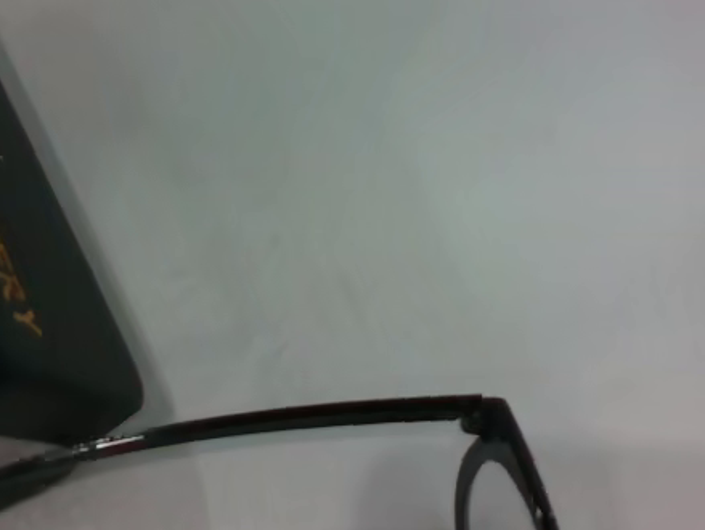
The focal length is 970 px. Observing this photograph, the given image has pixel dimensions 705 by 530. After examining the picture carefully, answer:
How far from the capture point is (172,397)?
0.793 feet

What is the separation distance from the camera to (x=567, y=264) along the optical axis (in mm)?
289

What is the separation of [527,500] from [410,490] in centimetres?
3.0

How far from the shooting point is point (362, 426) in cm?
25.2

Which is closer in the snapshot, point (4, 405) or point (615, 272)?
point (4, 405)

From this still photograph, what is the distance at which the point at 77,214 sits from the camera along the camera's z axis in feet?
0.845

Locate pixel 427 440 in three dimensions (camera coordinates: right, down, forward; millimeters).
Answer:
(19, 45, 255)

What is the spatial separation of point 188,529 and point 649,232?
164 millimetres

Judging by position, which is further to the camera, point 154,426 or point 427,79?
point 427,79

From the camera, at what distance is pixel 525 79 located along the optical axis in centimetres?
31.6

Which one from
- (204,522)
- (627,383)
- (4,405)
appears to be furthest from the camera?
(627,383)

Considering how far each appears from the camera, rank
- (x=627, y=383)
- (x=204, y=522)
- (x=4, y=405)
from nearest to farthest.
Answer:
1. (x=4, y=405)
2. (x=204, y=522)
3. (x=627, y=383)

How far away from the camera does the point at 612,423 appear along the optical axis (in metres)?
0.270

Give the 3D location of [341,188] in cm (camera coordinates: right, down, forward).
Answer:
(-0.3, -2.2, 28.1)

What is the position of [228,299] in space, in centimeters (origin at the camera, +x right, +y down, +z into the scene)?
(-3.3, 0.9, 25.8)

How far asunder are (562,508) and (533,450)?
0.052 feet

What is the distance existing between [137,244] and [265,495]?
74 mm

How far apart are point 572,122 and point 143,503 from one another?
176mm

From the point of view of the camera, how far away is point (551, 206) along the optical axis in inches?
11.65

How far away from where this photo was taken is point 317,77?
0.296 meters

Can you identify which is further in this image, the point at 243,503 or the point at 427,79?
the point at 427,79

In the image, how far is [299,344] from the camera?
25.7 centimetres

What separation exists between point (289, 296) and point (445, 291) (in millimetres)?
45
